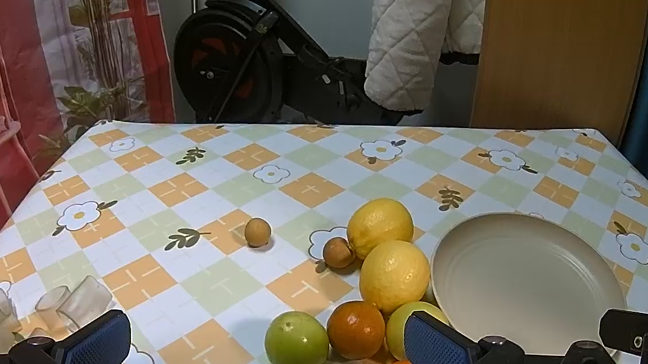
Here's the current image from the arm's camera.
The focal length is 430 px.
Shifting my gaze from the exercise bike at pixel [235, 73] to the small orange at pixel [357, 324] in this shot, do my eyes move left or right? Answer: right
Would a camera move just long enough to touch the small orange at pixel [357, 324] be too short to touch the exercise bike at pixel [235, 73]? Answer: yes
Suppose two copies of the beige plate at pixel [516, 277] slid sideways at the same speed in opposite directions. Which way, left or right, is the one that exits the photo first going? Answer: right
